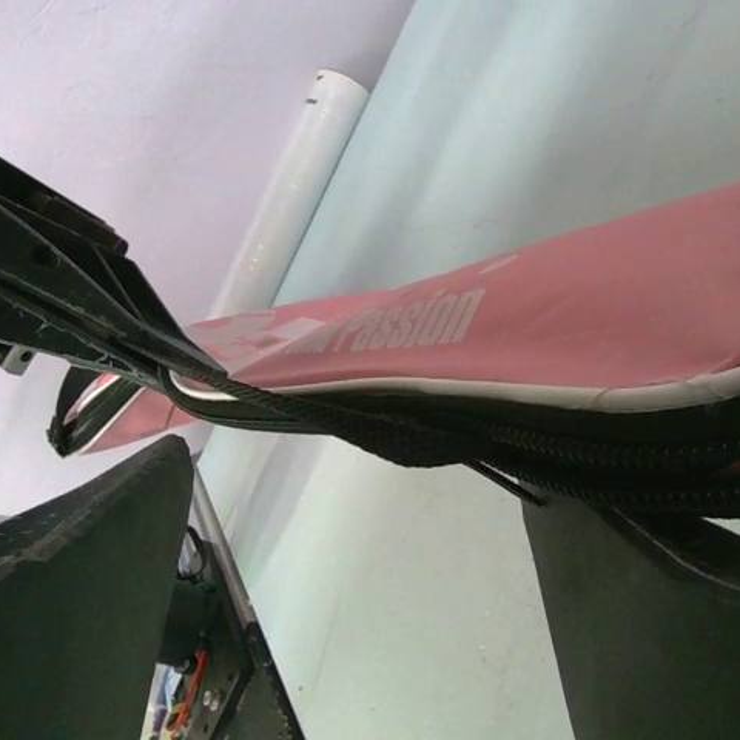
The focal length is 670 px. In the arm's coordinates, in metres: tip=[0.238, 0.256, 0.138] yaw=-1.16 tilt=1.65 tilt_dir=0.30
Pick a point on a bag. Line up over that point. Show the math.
Bag: at (719, 358)
Where the gripper would land: (722, 605)
Gap right in the image ≈ 0.073 m
Gap up in the image ≈ -0.030 m (as if seen from straight overhead; perspective puts the point's pixel above the landing spot)
Image right, in the arm's axes = (cos(yaw), sin(yaw)) = (cos(-1.16), sin(-1.16)) = (0.399, -0.917)
Image up, in the arm's axes = (-sin(yaw), cos(yaw)) = (0.917, 0.399)
Move = gap right × image right + gap up × image up = 0.073 × (0.399, -0.917) + (-0.030) × (0.917, 0.399) = (0.002, -0.079) m
Goal = tip + move = (0.238, 0.256) + (0.002, -0.079) = (0.240, 0.177) m
Distance to move = √(0.002² + (-0.079)²) = 0.079 m
Lined up before moving (within 0.02 m)? 0.079 ≥ 0.02, so no
